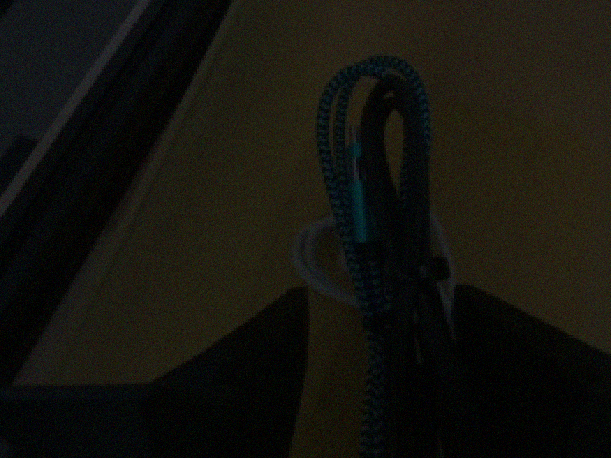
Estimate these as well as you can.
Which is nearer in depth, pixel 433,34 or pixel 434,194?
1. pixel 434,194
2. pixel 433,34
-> 1.
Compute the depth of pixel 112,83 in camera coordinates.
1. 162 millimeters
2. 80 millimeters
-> 1.
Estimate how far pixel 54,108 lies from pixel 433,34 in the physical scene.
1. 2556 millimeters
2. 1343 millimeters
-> 2.
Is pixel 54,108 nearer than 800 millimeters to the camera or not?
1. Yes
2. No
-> 2.
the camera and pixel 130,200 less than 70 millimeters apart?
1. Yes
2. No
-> 2.
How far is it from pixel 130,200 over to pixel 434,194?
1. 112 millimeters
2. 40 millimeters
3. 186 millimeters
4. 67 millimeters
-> 1.
